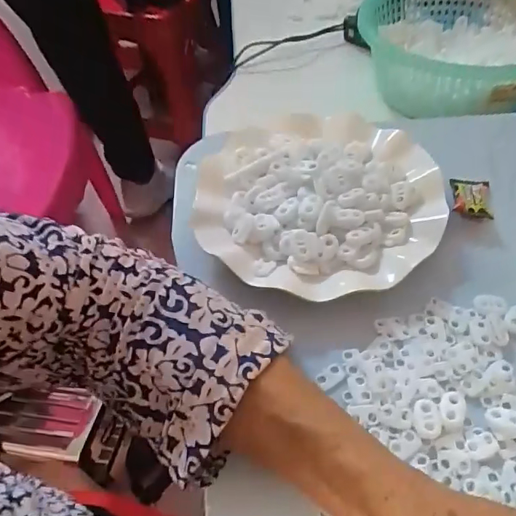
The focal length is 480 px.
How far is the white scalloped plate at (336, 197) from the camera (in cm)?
36.8
